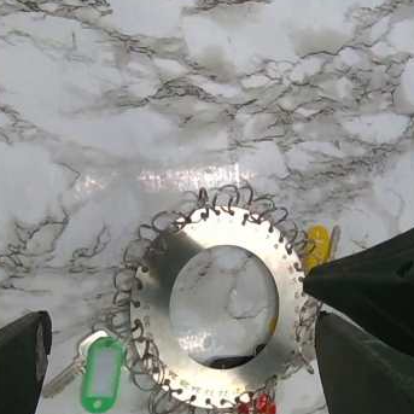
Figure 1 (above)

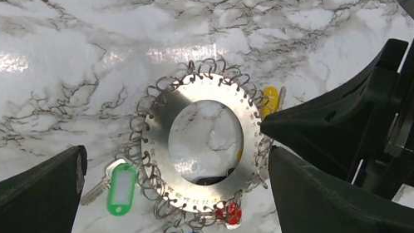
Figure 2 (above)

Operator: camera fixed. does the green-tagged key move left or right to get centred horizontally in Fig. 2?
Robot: right
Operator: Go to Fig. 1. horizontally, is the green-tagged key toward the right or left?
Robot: left
